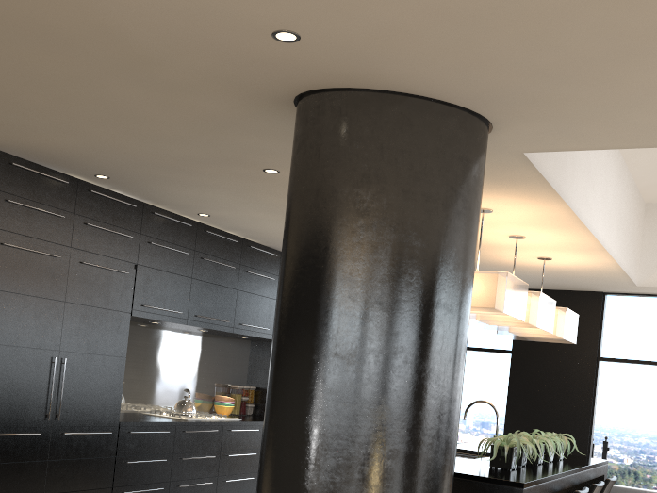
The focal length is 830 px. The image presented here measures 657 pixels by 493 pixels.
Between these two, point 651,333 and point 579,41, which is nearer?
point 579,41

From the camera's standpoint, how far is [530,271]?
8092mm

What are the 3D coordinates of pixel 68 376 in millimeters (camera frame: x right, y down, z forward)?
(-1820, 901, 5670)

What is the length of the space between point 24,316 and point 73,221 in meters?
0.78

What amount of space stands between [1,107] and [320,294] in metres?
2.06

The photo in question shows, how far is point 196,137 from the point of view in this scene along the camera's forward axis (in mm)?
4503

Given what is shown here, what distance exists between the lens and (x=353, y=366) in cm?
338

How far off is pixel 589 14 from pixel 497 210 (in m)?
2.91

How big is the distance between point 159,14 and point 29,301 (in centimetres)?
297

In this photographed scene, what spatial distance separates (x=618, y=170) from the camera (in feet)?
22.6

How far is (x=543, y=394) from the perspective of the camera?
9.02 metres

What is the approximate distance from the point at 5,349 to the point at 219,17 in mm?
3114

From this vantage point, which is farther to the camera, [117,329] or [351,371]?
[117,329]

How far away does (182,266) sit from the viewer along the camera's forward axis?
685cm

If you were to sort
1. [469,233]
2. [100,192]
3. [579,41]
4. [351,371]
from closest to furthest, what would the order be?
[579,41] < [351,371] < [469,233] < [100,192]

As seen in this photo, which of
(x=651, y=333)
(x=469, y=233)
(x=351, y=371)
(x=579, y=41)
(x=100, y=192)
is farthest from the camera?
(x=651, y=333)

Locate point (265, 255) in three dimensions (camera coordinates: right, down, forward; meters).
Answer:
(-0.61, 0.09, 8.03)

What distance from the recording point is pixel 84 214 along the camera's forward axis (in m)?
5.83

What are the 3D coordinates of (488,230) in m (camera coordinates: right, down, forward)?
(1.17, -0.11, 6.27)

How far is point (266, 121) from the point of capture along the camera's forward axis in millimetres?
4110

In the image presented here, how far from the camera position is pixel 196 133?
4431mm

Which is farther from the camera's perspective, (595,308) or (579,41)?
(595,308)
